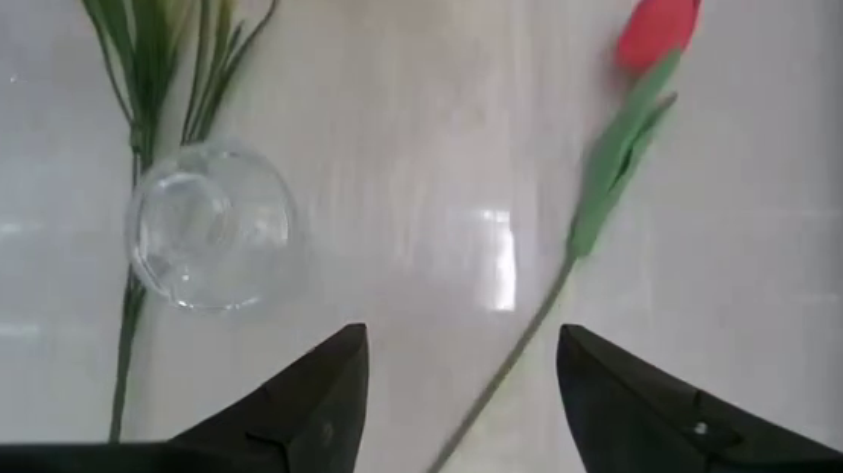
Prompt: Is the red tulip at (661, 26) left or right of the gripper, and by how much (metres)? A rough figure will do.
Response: It comes to 0.11 m right.

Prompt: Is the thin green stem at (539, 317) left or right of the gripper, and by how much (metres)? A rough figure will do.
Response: It comes to 0.06 m right.

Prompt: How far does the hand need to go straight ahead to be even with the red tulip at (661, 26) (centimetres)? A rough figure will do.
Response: 18 cm from the fingertips.

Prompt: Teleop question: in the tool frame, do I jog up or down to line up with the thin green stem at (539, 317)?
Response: Go down.

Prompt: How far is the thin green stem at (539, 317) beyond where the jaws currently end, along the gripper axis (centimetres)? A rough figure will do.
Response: Close to 15 cm.

